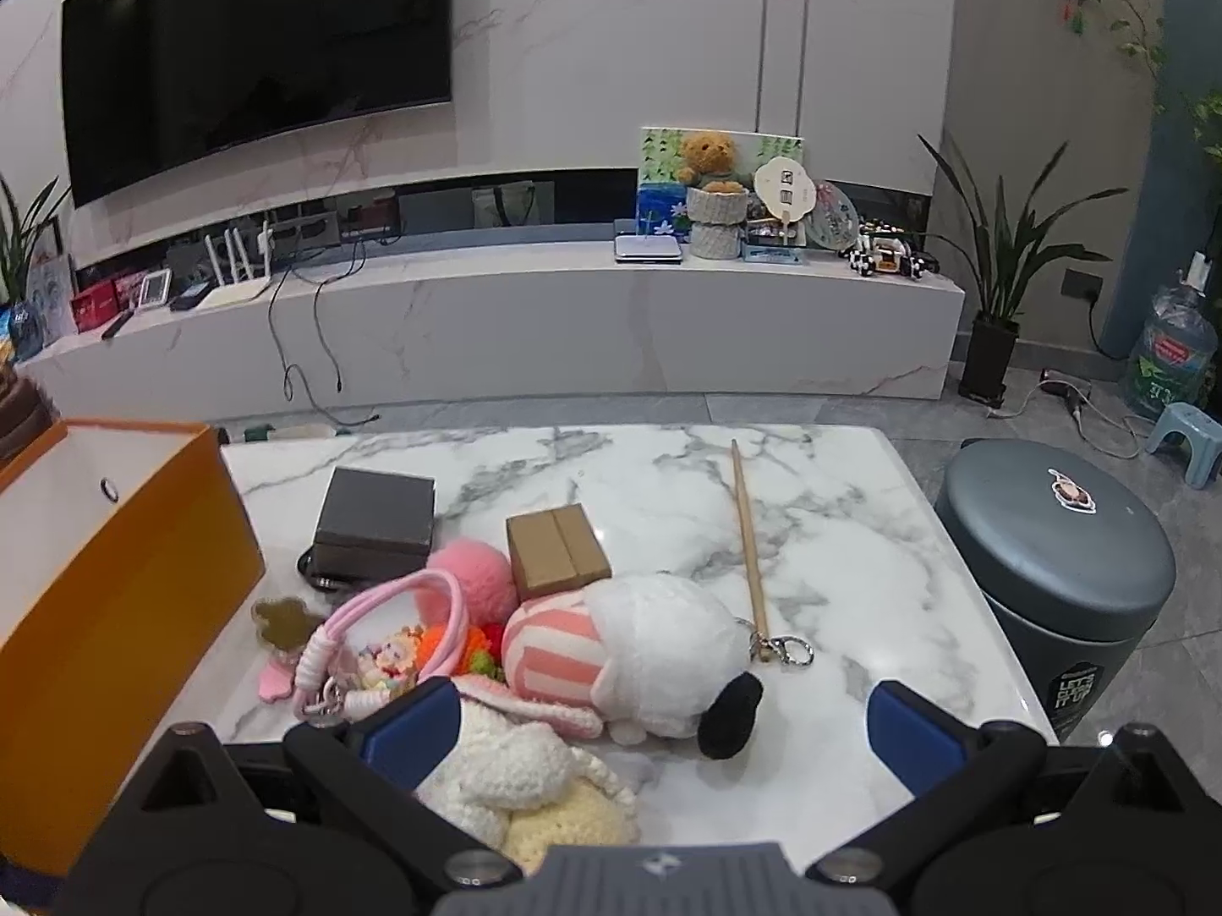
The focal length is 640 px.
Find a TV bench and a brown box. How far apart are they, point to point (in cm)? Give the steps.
TV bench: pixel (508, 320), depth ≈ 130.3 cm
Brown box: pixel (559, 550), depth ≈ 32.0 cm
Difference in the image plane ≈ 55.4 cm
Depth difference = 130.3 - 32.0 = 98.3 cm
Total distance = √(difference in the image plane² + depth difference²) = √(55.4² + 98.3²) = 112.8 cm
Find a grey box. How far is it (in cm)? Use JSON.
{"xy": [377, 518], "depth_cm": 36.1}
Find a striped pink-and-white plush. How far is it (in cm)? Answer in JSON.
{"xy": [627, 658], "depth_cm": 26.4}
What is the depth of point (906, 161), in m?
1.34
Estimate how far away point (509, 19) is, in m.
1.06
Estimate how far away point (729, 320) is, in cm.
134.7
